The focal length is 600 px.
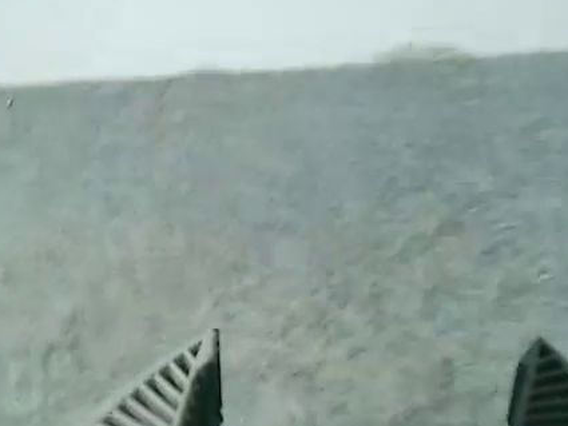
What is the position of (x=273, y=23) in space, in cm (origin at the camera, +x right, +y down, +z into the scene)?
(-0.8, -14.3, 46.6)

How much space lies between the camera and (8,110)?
0.461m

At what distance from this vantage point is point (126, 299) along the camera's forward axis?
0.318 meters

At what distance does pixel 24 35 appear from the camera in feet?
1.620

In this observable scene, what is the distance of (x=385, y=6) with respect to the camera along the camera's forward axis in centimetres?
45.2

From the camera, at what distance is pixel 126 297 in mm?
320

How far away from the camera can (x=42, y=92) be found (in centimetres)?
46.8

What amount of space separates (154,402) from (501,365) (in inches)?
7.98

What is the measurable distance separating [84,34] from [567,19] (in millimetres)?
359

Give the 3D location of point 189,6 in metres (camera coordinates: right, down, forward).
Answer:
(-0.072, -0.157, 0.467)

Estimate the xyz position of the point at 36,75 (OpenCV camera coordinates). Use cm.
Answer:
(-20.6, -11.4, 51.1)

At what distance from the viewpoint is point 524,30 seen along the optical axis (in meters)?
0.446

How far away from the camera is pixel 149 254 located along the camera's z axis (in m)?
0.339

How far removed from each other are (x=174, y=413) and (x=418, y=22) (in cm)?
40.7

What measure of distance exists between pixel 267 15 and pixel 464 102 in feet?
0.542

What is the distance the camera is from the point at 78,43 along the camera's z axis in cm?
49.0

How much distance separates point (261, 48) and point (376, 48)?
0.089m
